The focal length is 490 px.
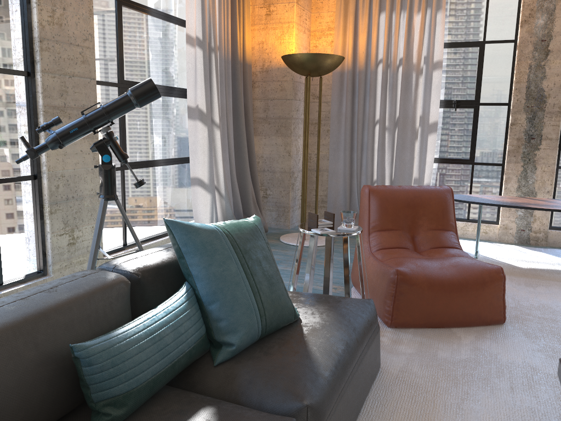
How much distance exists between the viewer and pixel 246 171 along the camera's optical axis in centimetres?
488

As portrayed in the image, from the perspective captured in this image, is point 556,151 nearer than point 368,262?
No

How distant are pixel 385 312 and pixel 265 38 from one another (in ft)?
11.7

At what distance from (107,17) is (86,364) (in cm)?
296

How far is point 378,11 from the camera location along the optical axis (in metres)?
5.12

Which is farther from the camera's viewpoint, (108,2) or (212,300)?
(108,2)

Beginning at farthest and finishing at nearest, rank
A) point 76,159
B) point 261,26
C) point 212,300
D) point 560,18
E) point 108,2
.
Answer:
1. point 261,26
2. point 560,18
3. point 108,2
4. point 76,159
5. point 212,300

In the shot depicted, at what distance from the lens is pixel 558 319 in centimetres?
304

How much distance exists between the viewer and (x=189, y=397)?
1413 millimetres

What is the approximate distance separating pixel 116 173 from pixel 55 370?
105 inches

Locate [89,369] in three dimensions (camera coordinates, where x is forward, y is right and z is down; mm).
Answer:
(1231, -484, 403)

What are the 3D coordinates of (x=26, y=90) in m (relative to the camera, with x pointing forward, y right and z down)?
(2.93, -1.53, -0.73)

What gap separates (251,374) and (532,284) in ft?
9.72

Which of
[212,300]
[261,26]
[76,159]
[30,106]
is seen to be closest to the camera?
[212,300]

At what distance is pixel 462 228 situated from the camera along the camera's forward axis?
5.32 metres

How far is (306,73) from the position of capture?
466 cm

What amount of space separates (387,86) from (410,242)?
7.95ft

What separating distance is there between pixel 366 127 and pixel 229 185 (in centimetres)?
175

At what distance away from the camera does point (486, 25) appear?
16.3ft

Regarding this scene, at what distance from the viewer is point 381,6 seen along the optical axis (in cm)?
517

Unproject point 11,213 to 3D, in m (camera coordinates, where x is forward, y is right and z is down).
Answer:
(2.91, -1.61, 0.02)

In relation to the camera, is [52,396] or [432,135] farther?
[432,135]

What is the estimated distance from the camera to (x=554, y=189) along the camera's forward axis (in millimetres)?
4950
